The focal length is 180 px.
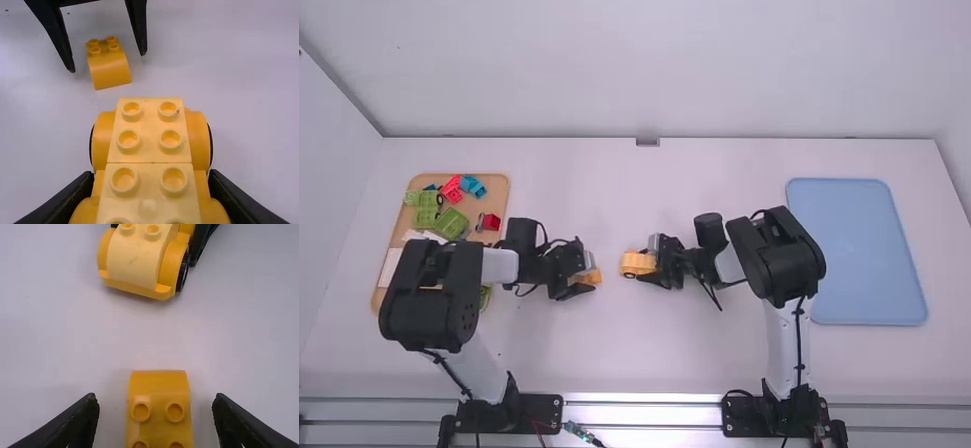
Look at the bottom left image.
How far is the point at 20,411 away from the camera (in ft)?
0.364

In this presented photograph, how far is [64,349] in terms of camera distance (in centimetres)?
12.5

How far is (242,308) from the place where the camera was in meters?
0.131

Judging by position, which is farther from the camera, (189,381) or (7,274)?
(7,274)

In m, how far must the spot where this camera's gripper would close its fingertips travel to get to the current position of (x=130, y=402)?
0.014

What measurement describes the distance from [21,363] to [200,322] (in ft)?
0.413

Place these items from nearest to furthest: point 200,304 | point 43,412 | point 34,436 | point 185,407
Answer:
point 34,436 → point 185,407 → point 43,412 → point 200,304

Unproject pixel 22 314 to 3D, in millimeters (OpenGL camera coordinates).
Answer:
(-99, 18, -137)

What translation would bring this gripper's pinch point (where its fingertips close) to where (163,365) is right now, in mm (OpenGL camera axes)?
(6, 16, -23)

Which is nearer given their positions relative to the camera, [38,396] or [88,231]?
[38,396]

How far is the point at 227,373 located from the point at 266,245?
0.385 feet

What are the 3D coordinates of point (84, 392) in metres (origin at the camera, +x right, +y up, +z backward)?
(-0.044, -0.034, -0.114)

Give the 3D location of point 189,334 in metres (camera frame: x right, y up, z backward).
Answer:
(0.025, 0.002, -0.125)

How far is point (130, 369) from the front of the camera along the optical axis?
11.8 cm

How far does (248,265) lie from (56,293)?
0.506 ft

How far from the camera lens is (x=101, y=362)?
120 mm

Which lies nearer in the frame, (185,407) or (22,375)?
(185,407)

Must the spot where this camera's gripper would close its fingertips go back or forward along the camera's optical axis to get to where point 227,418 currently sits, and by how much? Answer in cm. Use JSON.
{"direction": "back", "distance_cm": 1.8}

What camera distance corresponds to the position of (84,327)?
0.131 m

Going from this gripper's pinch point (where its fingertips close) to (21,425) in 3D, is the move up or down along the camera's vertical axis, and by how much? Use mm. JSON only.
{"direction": "down", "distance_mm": 18}

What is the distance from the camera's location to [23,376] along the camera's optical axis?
11.9 centimetres

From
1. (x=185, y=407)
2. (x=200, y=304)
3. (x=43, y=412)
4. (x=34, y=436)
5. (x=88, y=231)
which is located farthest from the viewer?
(x=88, y=231)

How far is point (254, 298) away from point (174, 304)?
0.196 ft

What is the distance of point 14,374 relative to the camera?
0.120 metres

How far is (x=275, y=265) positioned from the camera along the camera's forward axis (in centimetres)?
14.4

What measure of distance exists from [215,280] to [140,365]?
8.7 centimetres

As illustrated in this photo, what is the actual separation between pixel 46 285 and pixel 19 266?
0.036 m
